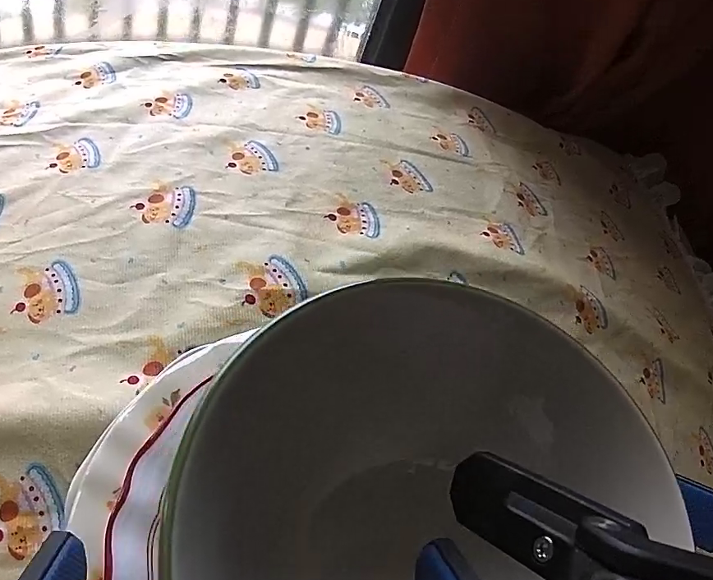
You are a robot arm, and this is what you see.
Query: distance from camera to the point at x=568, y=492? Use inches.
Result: approximately 3.8 in
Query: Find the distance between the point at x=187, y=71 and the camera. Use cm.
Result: approximately 38.8 cm
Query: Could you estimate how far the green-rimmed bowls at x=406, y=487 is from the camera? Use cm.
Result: approximately 12.7 cm
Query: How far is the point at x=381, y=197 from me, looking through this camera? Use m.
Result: approximately 0.351 m
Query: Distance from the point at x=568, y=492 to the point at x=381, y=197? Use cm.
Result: approximately 27.7 cm
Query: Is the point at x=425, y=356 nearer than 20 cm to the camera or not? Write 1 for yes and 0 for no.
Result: 1
